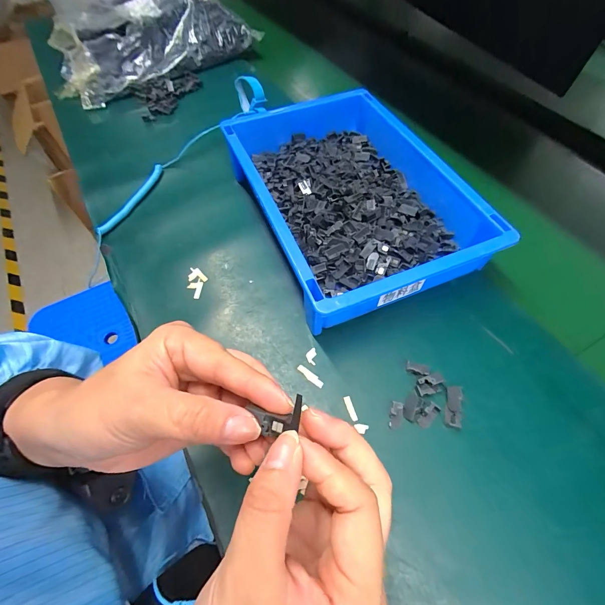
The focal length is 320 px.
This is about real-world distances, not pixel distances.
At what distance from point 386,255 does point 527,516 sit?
9.71 inches

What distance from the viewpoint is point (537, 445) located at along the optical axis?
0.868 feet

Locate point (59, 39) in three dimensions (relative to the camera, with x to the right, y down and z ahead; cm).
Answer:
(-48.8, -52.8, 65.2)

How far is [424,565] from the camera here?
233 millimetres

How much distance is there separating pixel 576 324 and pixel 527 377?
0.291 feet

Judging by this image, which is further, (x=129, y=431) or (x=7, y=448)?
(x=7, y=448)

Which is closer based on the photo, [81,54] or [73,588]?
[73,588]

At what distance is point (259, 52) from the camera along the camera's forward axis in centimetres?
64.8

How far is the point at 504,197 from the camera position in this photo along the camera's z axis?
1.508 ft

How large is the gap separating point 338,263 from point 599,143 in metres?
0.418

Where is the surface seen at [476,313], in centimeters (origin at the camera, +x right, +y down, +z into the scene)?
(17.3, 1.1, 32.2)

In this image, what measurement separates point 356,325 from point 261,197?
0.165 metres

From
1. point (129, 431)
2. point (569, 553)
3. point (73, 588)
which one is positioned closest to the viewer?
point (129, 431)

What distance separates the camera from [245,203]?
1.460 feet

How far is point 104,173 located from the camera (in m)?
0.497

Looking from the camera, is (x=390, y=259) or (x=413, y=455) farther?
(x=390, y=259)

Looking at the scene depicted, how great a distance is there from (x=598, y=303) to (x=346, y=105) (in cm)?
37.8

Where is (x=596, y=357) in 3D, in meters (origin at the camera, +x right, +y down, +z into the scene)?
(0.277, 0.052, 0.306)

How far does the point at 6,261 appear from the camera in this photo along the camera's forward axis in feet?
4.615

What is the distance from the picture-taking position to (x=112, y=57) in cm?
59.6

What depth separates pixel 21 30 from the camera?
1637 millimetres

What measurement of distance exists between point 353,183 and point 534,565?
0.378 m

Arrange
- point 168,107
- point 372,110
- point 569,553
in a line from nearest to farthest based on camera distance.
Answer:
point 569,553, point 372,110, point 168,107
